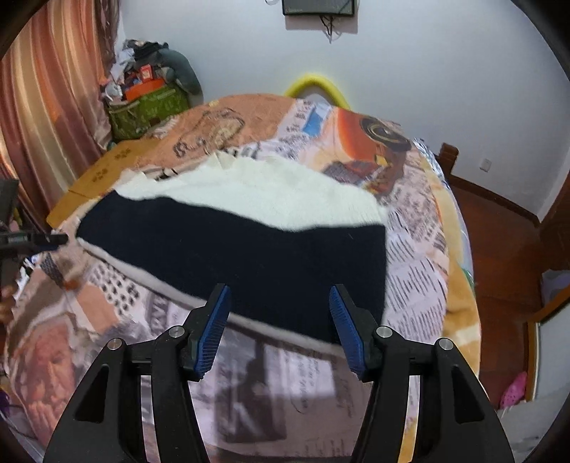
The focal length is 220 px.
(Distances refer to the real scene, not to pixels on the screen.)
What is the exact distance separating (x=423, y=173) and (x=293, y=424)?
17.49 inches

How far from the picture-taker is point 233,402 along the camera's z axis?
140 mm

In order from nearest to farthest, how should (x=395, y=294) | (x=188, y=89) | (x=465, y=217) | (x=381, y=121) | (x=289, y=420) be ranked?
(x=289, y=420) → (x=395, y=294) → (x=381, y=121) → (x=465, y=217) → (x=188, y=89)

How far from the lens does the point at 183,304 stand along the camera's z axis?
0.20 meters

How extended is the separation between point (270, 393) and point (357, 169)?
38.5cm

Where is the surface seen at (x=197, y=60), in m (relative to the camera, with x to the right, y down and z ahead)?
(-0.581, -1.265, 1.120)

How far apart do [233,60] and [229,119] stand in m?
1.00

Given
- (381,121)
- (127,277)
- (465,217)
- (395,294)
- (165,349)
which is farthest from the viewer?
(465,217)

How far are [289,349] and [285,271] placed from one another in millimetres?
68

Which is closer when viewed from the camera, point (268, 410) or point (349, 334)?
point (349, 334)

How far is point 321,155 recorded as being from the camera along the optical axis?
34.0 centimetres

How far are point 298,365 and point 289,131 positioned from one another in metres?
0.49

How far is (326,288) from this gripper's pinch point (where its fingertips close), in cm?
4.5

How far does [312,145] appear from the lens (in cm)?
38.5

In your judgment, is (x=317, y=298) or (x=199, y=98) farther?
(x=199, y=98)

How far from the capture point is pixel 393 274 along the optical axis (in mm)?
195

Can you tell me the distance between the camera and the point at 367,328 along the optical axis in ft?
0.26

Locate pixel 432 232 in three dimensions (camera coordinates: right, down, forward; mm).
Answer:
(183, -6, 215)

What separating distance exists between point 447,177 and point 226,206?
80.7 cm

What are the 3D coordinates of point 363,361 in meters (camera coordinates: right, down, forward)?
(0.030, 0.044, 0.064)

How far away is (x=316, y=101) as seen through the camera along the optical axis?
1.16 meters

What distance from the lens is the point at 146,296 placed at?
20.1cm

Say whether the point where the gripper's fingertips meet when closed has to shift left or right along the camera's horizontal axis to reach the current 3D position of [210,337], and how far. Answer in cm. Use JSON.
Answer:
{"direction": "left", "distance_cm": 2.8}

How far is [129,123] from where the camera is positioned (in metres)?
1.17

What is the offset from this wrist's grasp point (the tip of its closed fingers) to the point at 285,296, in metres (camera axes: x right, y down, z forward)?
(0.005, 0.008, 0.033)

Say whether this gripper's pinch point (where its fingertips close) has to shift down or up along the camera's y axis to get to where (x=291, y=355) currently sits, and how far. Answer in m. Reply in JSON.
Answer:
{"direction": "down", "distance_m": 0.062}

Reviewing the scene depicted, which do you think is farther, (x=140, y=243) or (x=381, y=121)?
(x=381, y=121)
